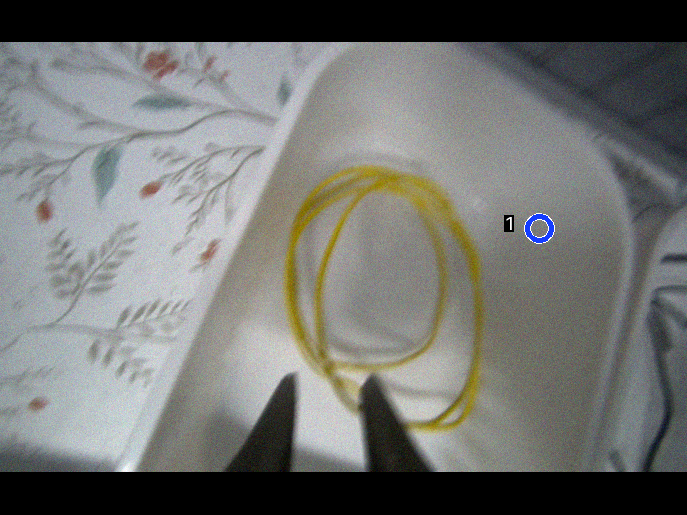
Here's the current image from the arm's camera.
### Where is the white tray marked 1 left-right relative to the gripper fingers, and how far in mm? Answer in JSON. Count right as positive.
{"right_mm": 123}

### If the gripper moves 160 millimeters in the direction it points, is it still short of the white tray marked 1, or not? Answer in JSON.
{"result": false}

